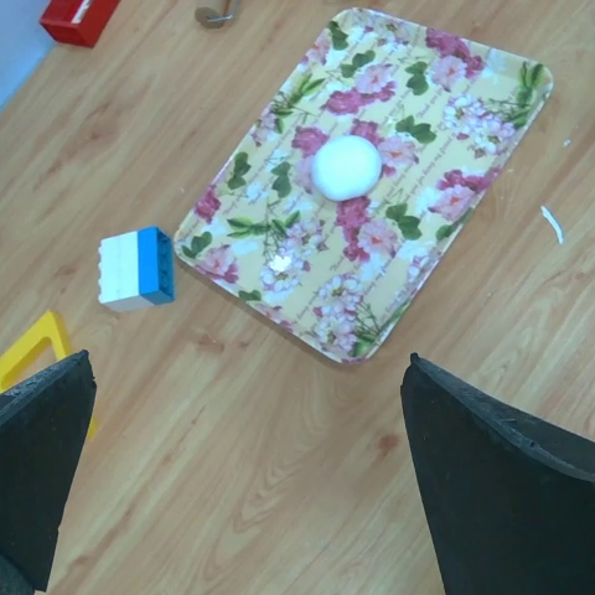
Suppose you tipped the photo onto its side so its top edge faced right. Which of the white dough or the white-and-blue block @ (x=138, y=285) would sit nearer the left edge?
the white-and-blue block
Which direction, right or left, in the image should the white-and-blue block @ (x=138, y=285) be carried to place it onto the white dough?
right
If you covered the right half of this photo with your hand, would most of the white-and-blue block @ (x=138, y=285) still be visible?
yes
